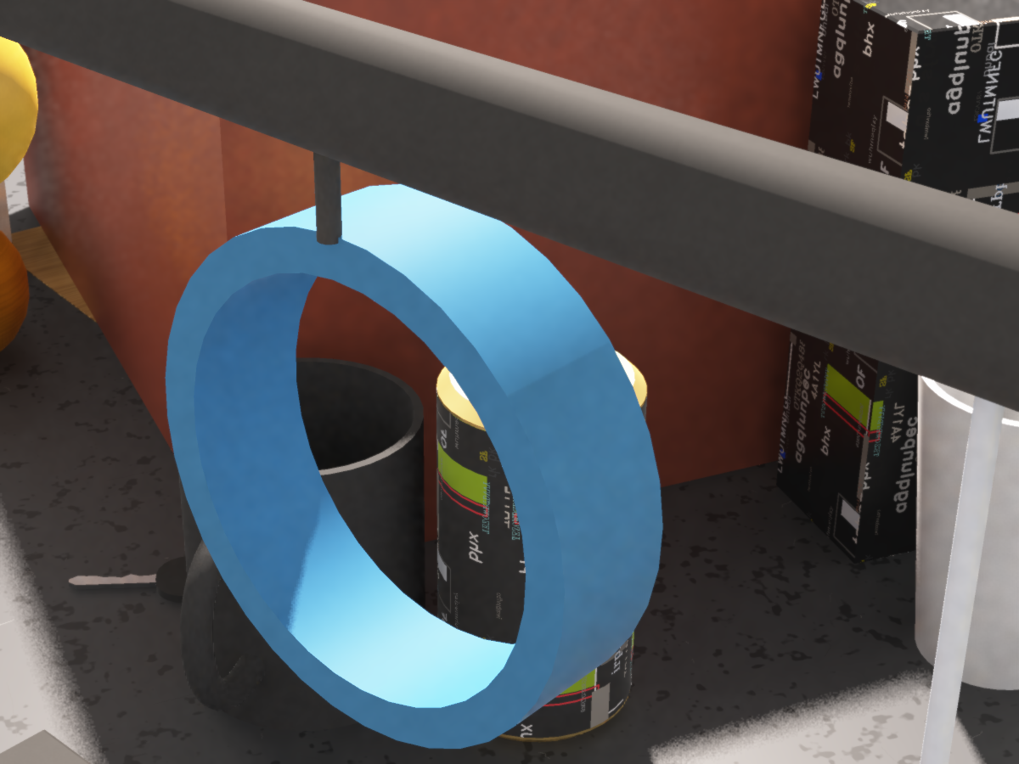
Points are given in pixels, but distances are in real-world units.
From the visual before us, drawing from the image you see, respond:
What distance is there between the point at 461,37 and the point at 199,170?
102mm

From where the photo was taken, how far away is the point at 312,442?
2.132ft

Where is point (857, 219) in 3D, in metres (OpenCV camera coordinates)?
(0.038, -0.018, 0.204)

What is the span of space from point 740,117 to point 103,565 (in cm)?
29.4

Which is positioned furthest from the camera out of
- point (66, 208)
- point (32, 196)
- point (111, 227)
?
point (32, 196)

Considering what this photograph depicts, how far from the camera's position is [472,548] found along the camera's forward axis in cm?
57.7

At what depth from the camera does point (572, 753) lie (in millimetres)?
604

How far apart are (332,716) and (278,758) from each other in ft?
0.076

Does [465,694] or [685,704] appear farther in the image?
[685,704]

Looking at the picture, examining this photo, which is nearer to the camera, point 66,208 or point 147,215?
point 147,215

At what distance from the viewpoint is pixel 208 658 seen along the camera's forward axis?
0.561m

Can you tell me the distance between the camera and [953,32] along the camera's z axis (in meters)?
0.612

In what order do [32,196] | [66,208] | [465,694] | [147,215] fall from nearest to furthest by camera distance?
[465,694]
[147,215]
[66,208]
[32,196]

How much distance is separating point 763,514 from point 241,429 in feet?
1.430

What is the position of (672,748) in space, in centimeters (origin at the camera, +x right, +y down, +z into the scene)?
(5.4, 12.1, 60.7)

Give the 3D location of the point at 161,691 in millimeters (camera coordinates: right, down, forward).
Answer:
(-119, 106, 630)

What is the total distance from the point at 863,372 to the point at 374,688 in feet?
1.295

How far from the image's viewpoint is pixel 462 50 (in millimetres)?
248

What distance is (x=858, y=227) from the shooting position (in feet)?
0.667

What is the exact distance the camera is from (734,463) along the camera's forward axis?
2.506 feet

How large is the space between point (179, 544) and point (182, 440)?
0.395 m

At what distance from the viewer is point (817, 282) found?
0.206m
